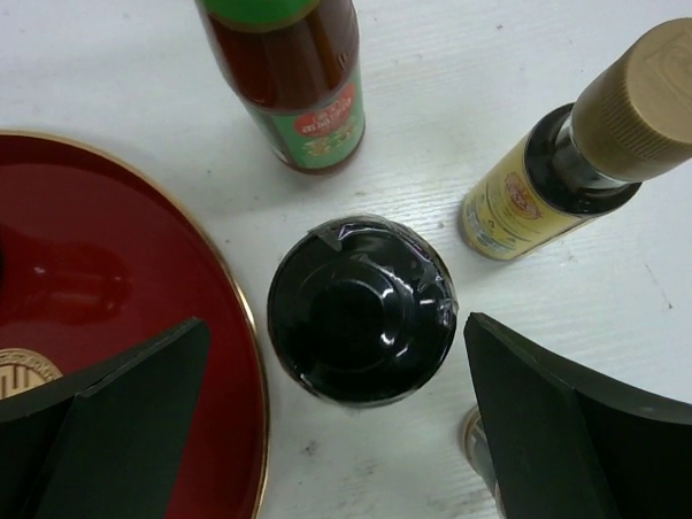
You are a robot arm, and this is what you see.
> What's the depth of the yellow-labelled bottle at x=555, y=172 in this frame?
Close to 13.4 cm.
> Guess how far the black-capped bottle at x=360, y=307 is from the lens.
Looks like 11.4 cm.
> Tell me the distance from the viewpoint to the surface at x=208, y=366.
Somewhere near 23.9 cm.
> Give the depth of the surface at x=438, y=212 relative to the camera.
I'd say 24.4 cm.
> distance camera the surface at x=153, y=23
About 26.7 cm.
> I'd like the distance from the camera to the surface at x=148, y=231.
Depth: 24.9 cm.
> Do you think the surface at x=189, y=440 or the surface at x=328, y=117 is closer to the camera?
The surface at x=328, y=117, it seems.
> From this vantage point, how far off is the surface at x=136, y=260?
The camera is 24.8 cm from the surface at x=136, y=260.
